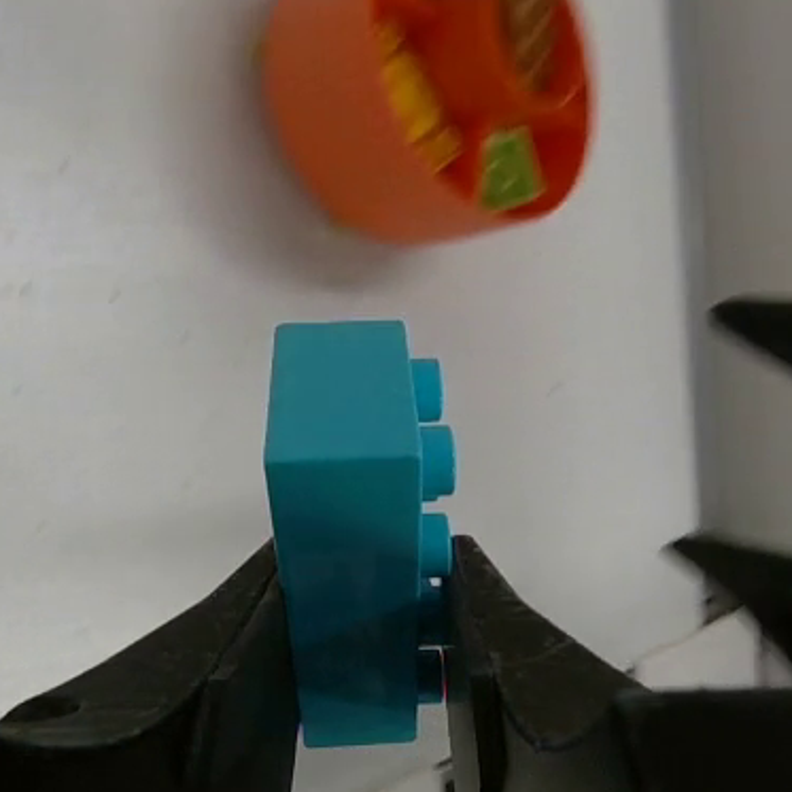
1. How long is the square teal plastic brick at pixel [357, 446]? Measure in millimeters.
68mm.
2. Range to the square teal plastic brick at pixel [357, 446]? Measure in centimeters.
10.4cm.
